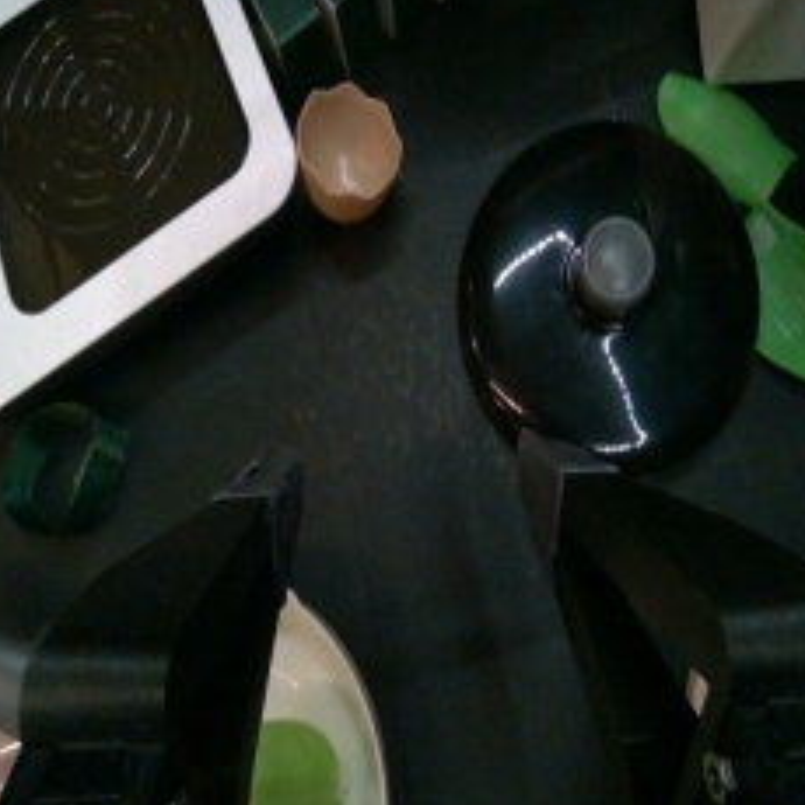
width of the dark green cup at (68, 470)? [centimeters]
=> 4.7
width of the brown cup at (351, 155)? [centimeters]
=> 4.4
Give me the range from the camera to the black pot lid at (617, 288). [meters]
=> 0.205
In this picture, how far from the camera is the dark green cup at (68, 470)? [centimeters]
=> 24.7
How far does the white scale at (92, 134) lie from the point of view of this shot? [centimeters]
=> 24.6
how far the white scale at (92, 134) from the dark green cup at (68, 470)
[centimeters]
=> 11.4
